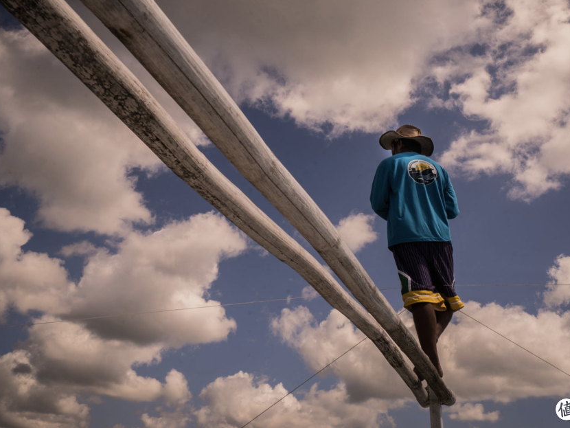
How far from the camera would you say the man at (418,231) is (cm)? 308.4
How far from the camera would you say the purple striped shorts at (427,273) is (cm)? 304.9
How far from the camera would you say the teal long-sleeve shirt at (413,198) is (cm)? 317.3
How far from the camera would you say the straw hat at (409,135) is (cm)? 364.9
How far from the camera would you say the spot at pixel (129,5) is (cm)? 135.7
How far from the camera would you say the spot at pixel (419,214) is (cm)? 314.0
